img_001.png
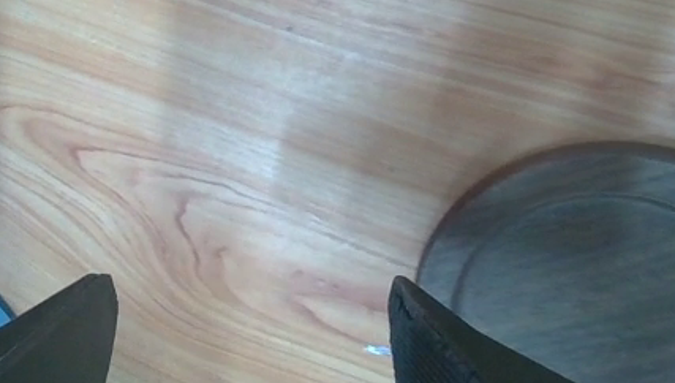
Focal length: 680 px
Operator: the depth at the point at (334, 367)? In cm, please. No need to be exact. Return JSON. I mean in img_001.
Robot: {"answer_cm": 20}
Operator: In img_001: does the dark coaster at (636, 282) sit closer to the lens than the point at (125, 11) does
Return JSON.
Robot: {"answer": true}
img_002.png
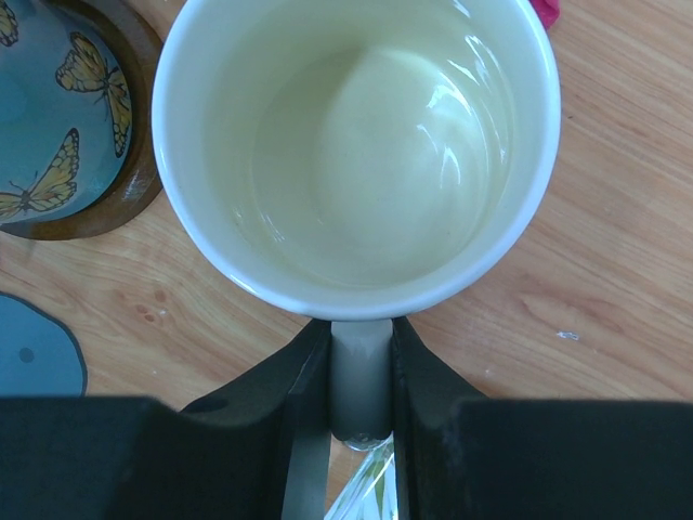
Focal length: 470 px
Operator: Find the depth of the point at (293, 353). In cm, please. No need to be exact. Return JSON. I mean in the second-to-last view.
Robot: {"answer_cm": 20}
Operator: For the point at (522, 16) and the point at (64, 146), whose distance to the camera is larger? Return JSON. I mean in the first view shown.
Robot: {"answer": "point at (64, 146)"}
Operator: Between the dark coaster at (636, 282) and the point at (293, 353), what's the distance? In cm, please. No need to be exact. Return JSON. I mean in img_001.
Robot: {"answer_cm": 10}
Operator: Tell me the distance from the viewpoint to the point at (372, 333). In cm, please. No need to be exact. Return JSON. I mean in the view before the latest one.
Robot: {"answer_cm": 19}
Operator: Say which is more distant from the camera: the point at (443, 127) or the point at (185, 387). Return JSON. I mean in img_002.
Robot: {"answer": "point at (185, 387)"}
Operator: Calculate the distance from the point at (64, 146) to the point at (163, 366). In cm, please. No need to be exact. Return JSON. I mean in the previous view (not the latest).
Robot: {"answer_cm": 8}
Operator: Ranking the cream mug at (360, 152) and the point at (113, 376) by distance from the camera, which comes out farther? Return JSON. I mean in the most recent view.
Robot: {"answer": "point at (113, 376)"}
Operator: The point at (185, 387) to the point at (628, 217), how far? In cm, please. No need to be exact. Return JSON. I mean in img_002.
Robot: {"answer_cm": 21}
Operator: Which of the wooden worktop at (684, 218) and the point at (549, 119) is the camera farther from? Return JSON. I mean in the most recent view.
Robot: {"answer": "wooden worktop at (684, 218)"}
